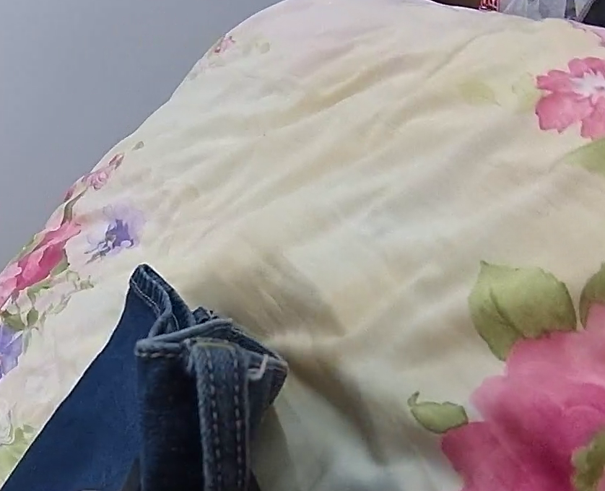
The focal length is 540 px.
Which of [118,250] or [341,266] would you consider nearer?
[341,266]

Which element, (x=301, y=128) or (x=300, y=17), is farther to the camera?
(x=300, y=17)

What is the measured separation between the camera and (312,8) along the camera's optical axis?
1.859ft

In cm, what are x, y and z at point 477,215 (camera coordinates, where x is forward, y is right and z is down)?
(23.6, 7.9, -1.6)

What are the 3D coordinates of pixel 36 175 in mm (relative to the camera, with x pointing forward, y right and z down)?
(1633, -857, -261)

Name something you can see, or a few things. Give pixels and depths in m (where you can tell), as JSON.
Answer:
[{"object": "floral yellow quilt", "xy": [380, 210], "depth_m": 0.279}, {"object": "dark blue denim pants", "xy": [84, 412]}]

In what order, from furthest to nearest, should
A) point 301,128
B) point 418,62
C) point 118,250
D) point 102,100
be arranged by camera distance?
point 102,100, point 118,250, point 301,128, point 418,62

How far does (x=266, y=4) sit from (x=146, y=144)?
1290mm

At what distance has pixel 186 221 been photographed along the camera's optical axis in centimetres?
42.9

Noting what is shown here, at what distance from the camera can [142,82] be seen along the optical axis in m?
1.651

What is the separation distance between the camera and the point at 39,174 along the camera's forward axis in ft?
5.369

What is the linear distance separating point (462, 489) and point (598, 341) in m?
0.070

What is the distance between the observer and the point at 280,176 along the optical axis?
38.0 centimetres

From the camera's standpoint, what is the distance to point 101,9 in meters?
1.519

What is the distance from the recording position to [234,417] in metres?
0.101

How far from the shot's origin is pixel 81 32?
152.4 cm

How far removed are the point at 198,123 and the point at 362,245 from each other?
33.1 centimetres

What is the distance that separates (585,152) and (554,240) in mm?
47
